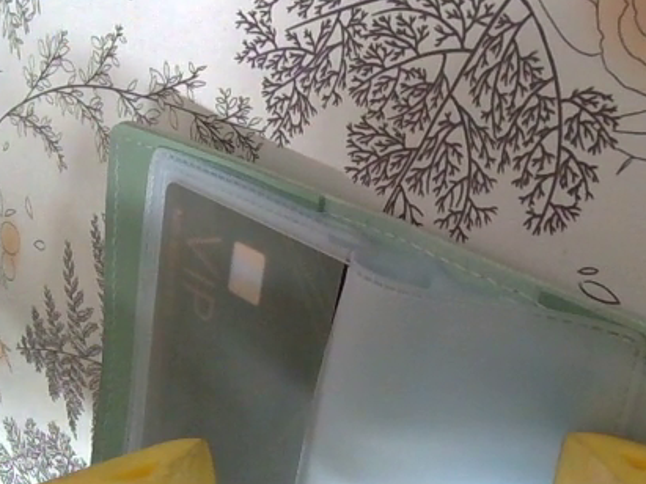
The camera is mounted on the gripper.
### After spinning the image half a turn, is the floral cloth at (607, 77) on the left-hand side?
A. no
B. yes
B

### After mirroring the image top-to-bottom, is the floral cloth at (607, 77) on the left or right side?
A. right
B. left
A

